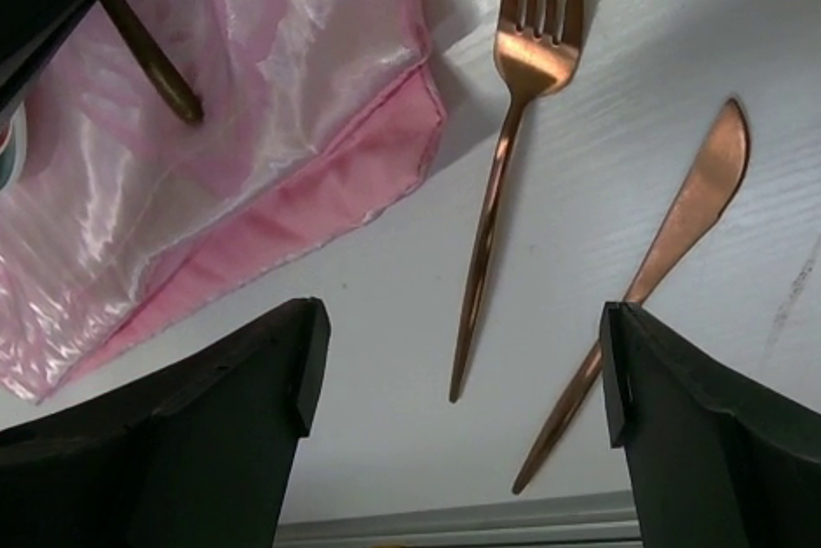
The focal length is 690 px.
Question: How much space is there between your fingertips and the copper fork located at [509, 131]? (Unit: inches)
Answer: Looks like 3.5 in.

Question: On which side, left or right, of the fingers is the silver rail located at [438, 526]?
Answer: Left, that's it.

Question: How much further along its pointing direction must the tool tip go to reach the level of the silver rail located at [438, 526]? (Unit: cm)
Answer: The silver rail located at [438, 526]: 3.5 cm.

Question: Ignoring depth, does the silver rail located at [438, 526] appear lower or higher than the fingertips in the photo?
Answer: In the photo, the silver rail located at [438, 526] appears lower than the fingertips.

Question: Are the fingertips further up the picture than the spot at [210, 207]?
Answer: No.

